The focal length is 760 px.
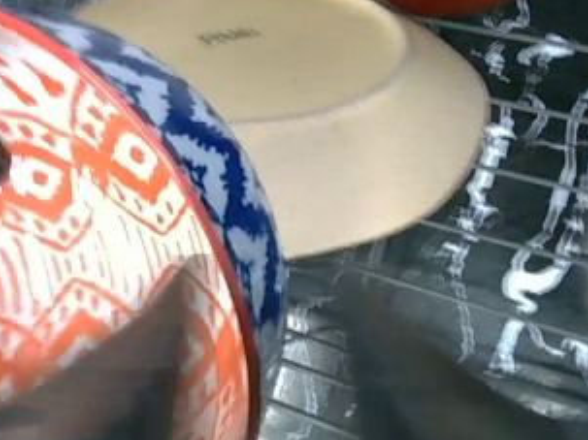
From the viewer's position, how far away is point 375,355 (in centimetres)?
9.6

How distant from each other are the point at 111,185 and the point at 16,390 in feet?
0.180

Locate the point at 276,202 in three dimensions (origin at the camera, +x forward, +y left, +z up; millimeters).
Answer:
(225, 5, 5)

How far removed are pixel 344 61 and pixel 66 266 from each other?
0.440ft

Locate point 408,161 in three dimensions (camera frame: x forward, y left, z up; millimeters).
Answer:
(247, -37, 19)

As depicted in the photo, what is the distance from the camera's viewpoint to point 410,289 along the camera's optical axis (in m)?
0.376

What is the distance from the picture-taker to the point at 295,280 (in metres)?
0.397

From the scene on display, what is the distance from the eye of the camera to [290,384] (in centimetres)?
40.1

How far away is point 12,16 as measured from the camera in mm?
125

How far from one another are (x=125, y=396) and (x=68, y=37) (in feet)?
0.211

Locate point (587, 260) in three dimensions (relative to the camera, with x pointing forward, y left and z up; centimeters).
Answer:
(34.8, -13.2, -1.8)

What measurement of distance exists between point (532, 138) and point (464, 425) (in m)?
0.301

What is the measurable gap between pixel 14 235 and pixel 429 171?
0.133 meters

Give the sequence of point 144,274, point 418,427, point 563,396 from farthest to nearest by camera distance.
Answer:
1. point 563,396
2. point 144,274
3. point 418,427

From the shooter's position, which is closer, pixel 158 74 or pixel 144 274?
pixel 158 74

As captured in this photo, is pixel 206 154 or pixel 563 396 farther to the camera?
pixel 563 396

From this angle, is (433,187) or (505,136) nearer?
(433,187)

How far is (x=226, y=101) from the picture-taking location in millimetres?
248

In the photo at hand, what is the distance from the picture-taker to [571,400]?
354mm

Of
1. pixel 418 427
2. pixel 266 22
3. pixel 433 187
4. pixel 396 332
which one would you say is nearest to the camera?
pixel 418 427

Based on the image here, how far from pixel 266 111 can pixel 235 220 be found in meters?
0.126

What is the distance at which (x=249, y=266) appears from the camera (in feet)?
0.392

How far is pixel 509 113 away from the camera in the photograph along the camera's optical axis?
1.170ft
